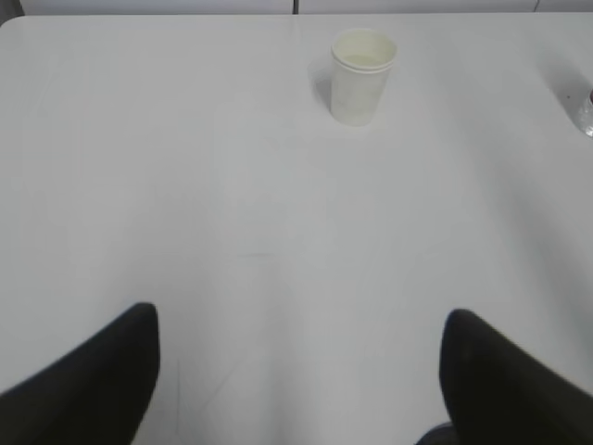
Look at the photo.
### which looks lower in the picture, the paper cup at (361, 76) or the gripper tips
the gripper tips

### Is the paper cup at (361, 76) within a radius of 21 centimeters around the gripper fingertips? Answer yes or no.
no

